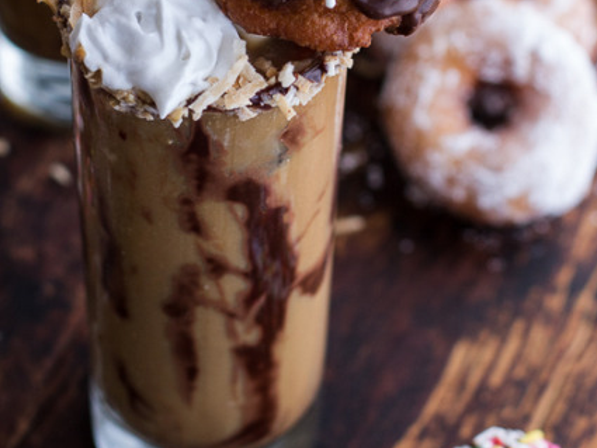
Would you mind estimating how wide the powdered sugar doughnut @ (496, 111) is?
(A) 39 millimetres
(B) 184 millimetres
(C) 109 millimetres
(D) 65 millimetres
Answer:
D
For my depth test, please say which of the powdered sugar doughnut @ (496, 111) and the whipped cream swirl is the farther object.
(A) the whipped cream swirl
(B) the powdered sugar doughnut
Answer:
B
